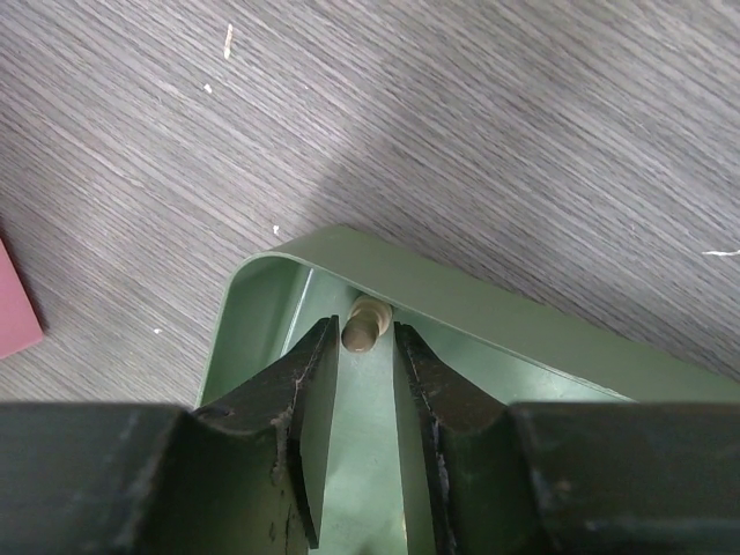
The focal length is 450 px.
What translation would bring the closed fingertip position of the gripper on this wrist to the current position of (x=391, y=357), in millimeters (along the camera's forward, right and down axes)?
(23, 10, 13)

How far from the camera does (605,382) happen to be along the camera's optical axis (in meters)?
0.105

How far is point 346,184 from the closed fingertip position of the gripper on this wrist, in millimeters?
52

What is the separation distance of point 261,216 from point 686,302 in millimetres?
150

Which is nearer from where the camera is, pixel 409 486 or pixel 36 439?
pixel 36 439

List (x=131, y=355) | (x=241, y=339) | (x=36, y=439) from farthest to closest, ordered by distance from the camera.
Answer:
(x=131, y=355) > (x=241, y=339) > (x=36, y=439)

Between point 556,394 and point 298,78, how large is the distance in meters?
0.144

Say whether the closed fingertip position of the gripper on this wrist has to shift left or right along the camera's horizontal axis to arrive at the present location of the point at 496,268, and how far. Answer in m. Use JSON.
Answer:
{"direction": "right", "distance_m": 0.046}

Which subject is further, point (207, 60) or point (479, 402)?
point (207, 60)

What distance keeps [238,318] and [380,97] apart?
0.085 metres

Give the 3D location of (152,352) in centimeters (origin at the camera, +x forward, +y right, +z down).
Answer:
(19.4, -9.5, 3.2)

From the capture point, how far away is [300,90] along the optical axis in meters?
0.154

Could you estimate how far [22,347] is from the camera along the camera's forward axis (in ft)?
0.617

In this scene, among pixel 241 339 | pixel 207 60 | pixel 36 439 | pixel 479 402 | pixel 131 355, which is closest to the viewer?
pixel 36 439

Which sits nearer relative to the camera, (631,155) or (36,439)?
(36,439)

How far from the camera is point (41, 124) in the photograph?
176 millimetres

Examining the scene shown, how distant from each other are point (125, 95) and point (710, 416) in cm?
19.3

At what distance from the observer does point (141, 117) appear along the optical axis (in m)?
0.167

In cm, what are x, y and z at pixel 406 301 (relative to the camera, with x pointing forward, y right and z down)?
(10.6, 0.8, 0.6)

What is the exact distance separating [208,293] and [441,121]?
11.0 cm

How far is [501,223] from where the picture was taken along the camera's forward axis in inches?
6.06

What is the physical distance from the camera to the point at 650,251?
14.7 centimetres

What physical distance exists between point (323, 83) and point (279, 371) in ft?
0.333

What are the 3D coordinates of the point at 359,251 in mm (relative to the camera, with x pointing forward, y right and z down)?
(133, -4, -7)

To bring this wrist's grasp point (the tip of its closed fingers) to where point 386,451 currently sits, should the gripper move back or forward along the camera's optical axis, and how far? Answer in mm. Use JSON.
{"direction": "forward", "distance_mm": 34}

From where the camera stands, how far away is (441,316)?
106 millimetres

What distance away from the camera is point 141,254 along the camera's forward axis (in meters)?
0.183
